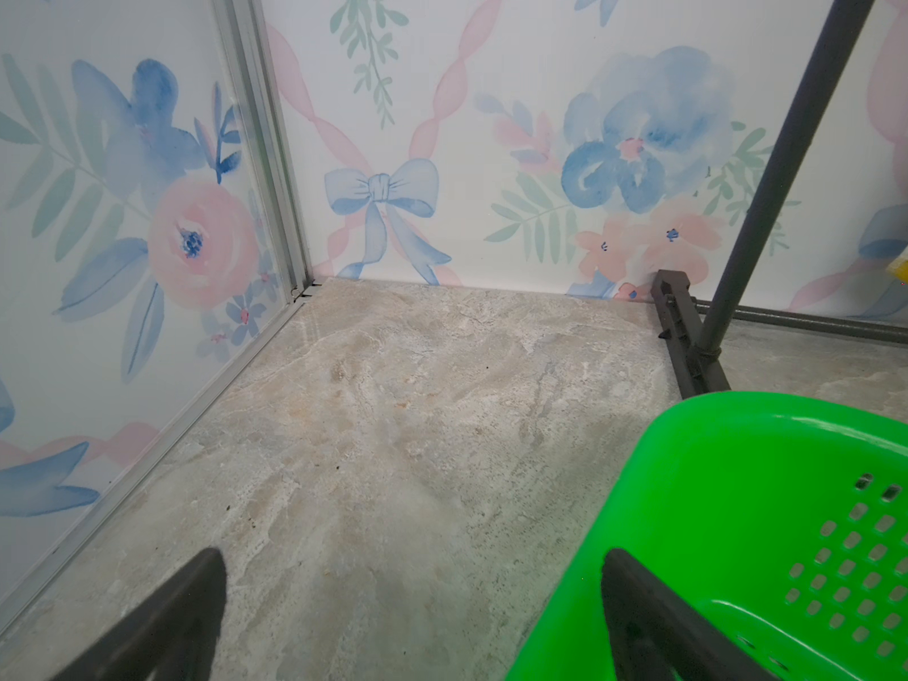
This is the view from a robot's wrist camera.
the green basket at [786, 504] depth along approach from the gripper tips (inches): 2.1
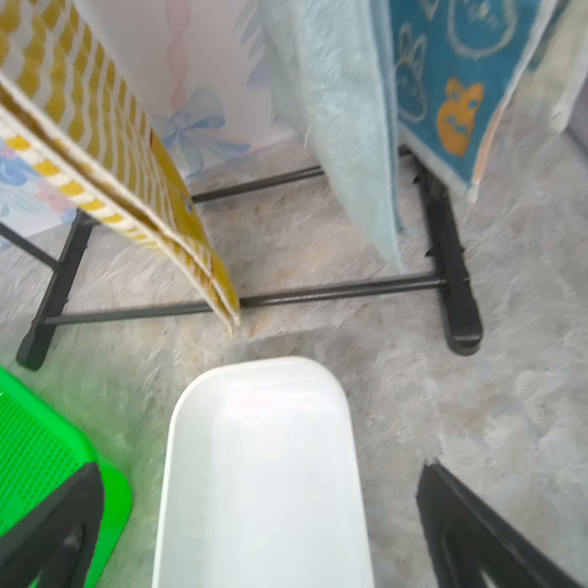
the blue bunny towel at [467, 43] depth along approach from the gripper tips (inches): 7.0
